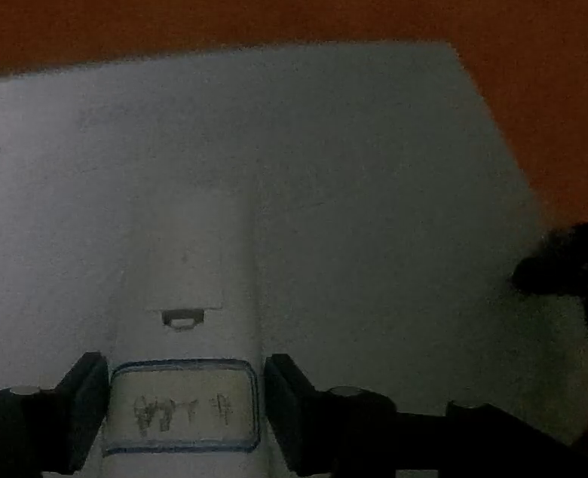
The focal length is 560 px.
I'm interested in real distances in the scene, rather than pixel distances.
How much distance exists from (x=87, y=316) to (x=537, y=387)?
22.1 cm

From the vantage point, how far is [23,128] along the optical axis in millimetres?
208

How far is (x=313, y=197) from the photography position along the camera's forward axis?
24.5 centimetres

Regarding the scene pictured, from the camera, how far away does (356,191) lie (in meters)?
0.257

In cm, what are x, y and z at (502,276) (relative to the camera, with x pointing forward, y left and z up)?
(27.9, -11.0, -1.9)

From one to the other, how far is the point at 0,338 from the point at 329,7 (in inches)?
10.87

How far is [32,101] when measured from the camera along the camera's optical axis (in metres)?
0.214

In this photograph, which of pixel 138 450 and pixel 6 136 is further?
pixel 6 136

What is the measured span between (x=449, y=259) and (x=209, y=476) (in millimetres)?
184

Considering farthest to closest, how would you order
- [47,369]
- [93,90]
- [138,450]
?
[93,90] > [47,369] > [138,450]

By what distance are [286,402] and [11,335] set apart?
11.7cm

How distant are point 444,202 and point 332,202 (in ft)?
0.221

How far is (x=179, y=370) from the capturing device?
0.402ft

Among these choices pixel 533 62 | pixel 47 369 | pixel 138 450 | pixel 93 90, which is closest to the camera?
pixel 138 450

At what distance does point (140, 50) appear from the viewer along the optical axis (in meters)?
0.264

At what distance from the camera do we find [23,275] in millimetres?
186

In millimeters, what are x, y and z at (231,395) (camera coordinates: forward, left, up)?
(122, 13, -35)

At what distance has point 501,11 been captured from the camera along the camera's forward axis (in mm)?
440

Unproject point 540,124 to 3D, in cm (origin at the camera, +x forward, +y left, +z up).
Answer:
(39.5, -19.1, 8.5)

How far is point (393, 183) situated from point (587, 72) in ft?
1.133

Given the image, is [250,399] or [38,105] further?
[38,105]

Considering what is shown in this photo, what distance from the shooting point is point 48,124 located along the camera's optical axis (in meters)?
0.213

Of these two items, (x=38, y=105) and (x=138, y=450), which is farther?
(x=38, y=105)
